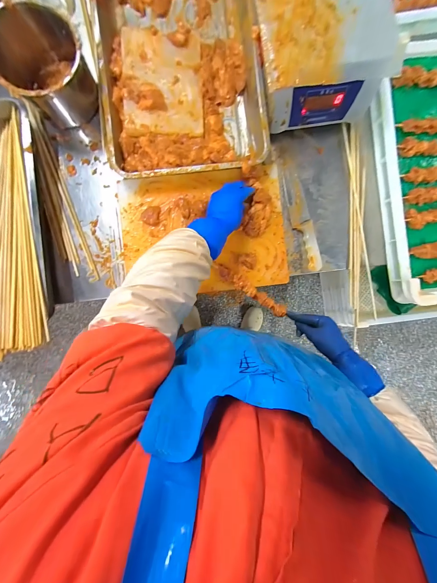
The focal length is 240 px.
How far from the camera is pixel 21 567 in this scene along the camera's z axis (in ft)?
0.379

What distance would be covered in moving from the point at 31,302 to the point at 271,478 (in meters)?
0.531

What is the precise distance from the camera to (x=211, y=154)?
55.4 cm

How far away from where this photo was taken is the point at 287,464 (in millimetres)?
173

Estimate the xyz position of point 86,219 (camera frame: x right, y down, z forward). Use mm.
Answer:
(-313, -170, 569)

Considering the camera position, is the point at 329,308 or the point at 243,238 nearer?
the point at 243,238

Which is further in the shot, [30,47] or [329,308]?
[329,308]

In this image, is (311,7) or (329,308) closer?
(311,7)

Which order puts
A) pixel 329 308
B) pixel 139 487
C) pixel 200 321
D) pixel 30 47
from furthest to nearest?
pixel 200 321 → pixel 329 308 → pixel 30 47 → pixel 139 487

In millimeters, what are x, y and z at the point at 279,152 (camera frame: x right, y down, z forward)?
(146, -335, 580)

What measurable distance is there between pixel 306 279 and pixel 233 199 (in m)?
1.040

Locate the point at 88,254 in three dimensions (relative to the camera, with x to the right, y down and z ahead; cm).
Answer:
(-30.7, -8.7, 56.9)

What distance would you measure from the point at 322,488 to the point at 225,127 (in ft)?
2.192

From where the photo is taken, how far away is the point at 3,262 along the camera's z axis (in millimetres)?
490

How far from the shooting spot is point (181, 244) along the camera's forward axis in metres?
0.390

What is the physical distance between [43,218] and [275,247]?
542 mm

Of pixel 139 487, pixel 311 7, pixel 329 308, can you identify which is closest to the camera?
pixel 139 487

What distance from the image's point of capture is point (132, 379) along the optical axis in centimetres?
22.9

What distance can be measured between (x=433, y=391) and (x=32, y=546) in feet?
6.504

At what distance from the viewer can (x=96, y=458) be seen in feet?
0.506

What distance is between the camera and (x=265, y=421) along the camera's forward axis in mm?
187

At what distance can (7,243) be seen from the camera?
492 millimetres

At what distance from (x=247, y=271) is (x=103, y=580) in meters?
0.503
